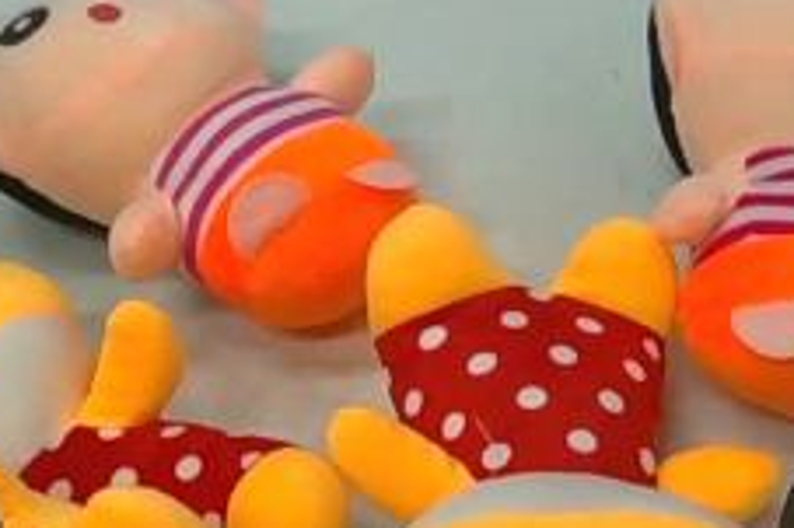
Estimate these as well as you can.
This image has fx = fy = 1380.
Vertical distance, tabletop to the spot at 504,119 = 0 centimetres
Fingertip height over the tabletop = 27 centimetres
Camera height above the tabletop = 40 centimetres
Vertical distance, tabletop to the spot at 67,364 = 7 centimetres
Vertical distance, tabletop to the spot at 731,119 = 7 centimetres
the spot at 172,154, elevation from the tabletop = 6 centimetres
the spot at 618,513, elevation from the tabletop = 9 centimetres
